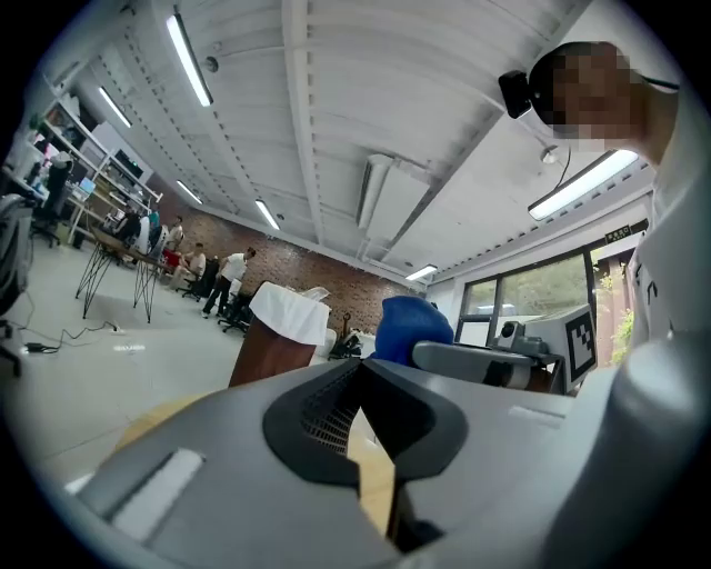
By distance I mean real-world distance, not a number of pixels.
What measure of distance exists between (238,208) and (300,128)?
4111 millimetres

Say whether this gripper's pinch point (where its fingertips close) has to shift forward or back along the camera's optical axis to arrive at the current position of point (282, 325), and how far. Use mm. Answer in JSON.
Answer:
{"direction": "forward", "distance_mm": 693}

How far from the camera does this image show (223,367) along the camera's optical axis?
61.29 inches

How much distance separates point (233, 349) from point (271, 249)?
313.4cm

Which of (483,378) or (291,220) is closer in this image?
(483,378)

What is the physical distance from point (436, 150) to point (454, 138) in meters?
0.25

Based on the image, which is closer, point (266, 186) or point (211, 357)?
point (211, 357)

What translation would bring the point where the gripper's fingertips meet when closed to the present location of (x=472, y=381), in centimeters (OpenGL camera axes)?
(7.7, -2.3, 1.1)

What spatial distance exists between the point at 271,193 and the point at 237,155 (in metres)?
1.12

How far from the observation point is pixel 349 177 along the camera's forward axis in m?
2.28

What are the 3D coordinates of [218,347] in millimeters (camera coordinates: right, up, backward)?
(-1981, -970, -1881)

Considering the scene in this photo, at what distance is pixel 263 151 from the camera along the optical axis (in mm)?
2129

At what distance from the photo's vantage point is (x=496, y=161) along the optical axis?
1.23 metres

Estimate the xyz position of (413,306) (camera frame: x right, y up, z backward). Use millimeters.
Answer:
(58, -28, -166)

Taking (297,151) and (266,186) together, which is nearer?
(297,151)

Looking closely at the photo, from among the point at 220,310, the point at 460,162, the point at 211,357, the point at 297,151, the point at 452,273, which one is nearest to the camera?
the point at 460,162

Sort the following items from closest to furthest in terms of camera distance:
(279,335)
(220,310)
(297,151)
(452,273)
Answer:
(279,335), (297,151), (220,310), (452,273)

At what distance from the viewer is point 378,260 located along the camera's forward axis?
451.5 centimetres

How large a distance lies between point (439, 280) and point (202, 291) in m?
6.02

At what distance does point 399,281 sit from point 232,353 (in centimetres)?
418.6

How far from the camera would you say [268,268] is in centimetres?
430.8

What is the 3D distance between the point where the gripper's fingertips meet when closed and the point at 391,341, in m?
0.04

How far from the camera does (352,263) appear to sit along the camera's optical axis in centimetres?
468.8

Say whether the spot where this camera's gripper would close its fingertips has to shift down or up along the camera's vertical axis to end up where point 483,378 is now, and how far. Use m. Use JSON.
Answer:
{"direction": "down", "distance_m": 0.020}

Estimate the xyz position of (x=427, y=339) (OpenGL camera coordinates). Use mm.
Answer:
(60, -52, -134)

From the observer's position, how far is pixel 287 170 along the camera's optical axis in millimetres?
2471

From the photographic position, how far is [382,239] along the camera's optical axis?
11.430 ft
